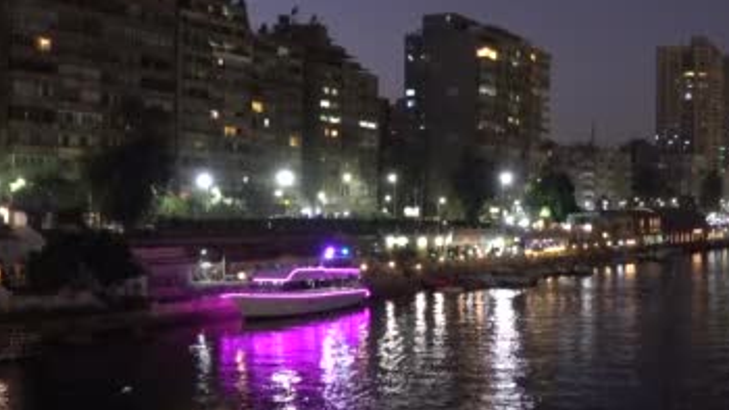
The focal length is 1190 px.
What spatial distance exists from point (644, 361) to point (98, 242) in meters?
31.9

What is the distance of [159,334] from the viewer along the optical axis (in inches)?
2670

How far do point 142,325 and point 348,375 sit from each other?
1852 cm

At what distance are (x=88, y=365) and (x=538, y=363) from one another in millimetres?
21178

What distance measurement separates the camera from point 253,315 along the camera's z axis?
246 ft

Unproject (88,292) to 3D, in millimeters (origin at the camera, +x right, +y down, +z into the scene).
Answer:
(-15612, 4968, 69326)

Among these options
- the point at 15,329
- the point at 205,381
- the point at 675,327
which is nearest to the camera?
the point at 205,381

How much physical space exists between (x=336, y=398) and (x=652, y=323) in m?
34.7

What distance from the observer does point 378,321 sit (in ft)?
253

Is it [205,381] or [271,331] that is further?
[271,331]

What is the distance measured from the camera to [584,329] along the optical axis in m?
72.5

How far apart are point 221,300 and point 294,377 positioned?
913 inches

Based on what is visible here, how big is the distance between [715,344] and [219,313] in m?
30.1

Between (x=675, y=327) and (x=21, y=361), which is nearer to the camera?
(x=21, y=361)

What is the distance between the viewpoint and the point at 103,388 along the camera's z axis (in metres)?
50.3

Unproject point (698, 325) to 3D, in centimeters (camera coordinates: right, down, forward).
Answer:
(2136, 774, 7508)

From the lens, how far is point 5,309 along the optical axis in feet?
213

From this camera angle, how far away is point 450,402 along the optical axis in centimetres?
4712

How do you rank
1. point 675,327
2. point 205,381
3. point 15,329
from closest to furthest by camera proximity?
1. point 205,381
2. point 15,329
3. point 675,327

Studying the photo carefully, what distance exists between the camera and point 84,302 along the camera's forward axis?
6852 centimetres

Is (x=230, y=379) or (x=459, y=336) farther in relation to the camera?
(x=459, y=336)

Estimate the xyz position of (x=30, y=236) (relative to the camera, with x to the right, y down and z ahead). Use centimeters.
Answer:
(-1956, 183, 7195)

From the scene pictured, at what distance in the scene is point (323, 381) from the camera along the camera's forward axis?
52.0m
